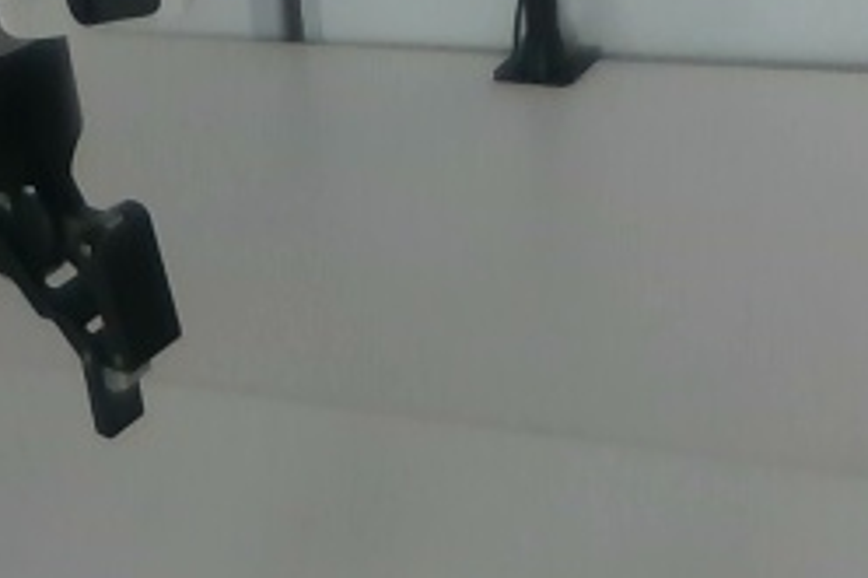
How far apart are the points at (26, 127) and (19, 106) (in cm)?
0.9
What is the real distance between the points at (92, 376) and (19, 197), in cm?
7.7
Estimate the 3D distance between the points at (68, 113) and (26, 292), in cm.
7.0
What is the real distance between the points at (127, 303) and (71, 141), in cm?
6.1
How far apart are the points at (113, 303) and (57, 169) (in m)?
0.052
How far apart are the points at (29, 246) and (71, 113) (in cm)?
5.2
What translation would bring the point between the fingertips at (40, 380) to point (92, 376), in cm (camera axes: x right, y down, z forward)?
2.5, 0.2, -5.4
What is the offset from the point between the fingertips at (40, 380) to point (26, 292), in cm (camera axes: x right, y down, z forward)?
0.1, -2.9, -6.8
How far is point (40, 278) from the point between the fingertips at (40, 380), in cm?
8.1
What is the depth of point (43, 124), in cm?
75.1
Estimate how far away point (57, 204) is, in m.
0.775
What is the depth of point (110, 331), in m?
0.777
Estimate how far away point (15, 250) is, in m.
0.785
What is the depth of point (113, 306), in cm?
76.6
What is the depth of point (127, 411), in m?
0.820
